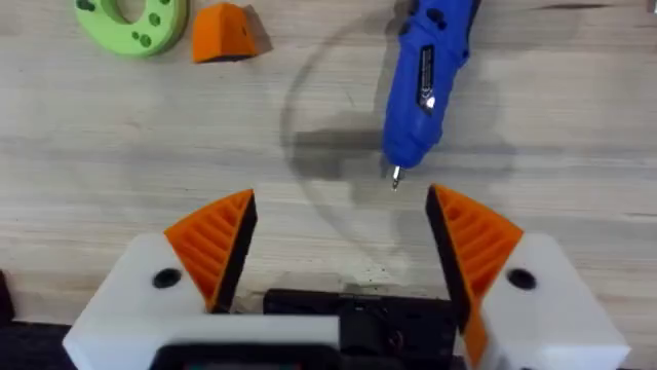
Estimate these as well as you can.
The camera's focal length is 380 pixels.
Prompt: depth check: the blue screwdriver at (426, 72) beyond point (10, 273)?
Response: no

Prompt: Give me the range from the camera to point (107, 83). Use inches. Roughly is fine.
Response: Depth: 13 in.

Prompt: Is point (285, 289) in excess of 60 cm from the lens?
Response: no

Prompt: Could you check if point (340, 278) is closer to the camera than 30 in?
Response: yes

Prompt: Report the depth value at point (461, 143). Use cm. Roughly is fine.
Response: 33 cm, roughly.

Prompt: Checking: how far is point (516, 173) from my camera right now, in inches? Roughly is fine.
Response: Close to 13 in.

